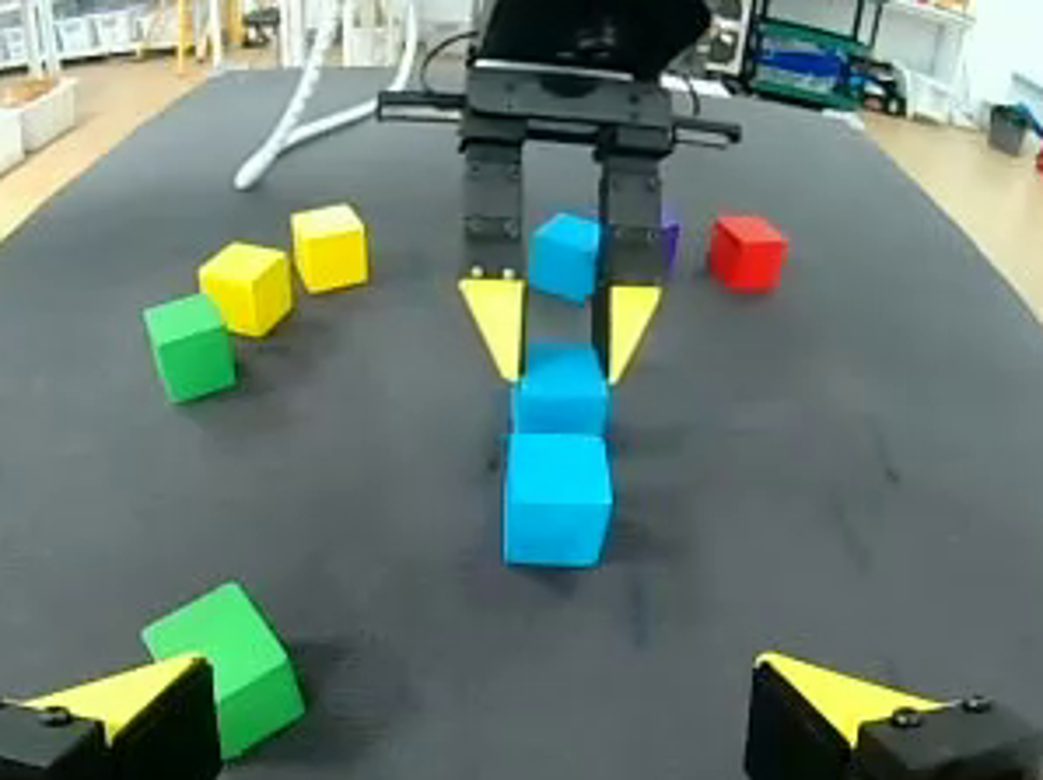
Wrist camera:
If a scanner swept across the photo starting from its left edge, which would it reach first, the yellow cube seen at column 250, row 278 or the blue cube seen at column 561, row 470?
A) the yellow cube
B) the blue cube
A) the yellow cube
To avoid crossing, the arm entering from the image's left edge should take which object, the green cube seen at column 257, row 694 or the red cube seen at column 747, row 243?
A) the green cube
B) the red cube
A) the green cube
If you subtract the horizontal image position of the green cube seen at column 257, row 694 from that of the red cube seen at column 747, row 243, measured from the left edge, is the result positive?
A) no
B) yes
B) yes
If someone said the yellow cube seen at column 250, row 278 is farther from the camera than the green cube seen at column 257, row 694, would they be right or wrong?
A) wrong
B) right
B) right
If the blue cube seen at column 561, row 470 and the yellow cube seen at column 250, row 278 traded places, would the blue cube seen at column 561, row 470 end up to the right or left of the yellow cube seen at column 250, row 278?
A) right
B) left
B) left
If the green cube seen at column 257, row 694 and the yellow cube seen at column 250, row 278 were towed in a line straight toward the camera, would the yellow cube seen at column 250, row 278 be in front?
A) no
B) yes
A) no
